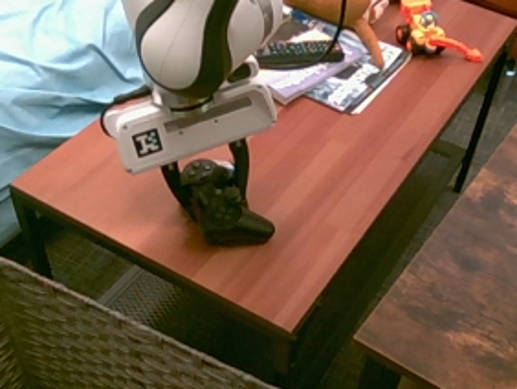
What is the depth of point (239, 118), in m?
0.881
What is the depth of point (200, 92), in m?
0.698
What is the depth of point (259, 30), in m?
0.724
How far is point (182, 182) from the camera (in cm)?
90.7
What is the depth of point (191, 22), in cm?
65.1
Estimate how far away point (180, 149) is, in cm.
87.5
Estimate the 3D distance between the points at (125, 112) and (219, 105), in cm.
11.0
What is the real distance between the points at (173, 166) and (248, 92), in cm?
13.0
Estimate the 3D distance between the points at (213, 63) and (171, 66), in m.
0.041
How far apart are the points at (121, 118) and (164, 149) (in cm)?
6.3
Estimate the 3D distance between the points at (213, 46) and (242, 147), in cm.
26.0
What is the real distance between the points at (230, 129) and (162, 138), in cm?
8.4
